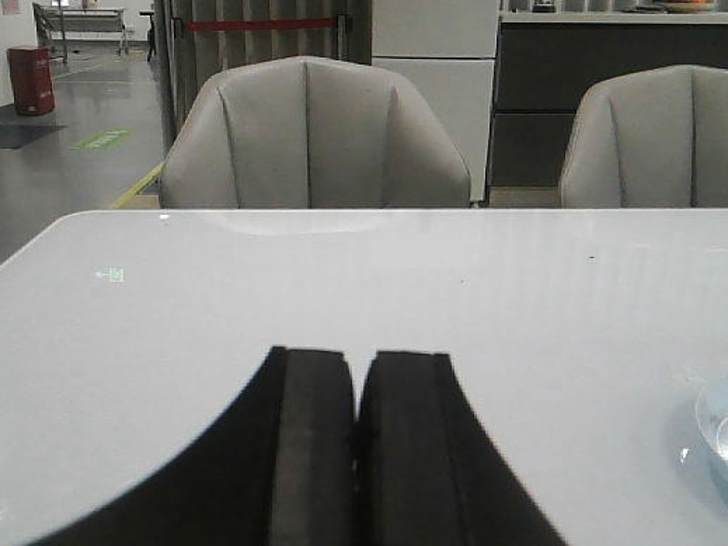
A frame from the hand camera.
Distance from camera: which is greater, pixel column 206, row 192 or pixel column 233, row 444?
Pixel column 206, row 192
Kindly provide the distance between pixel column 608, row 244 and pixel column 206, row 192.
607 mm
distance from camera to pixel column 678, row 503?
392 mm
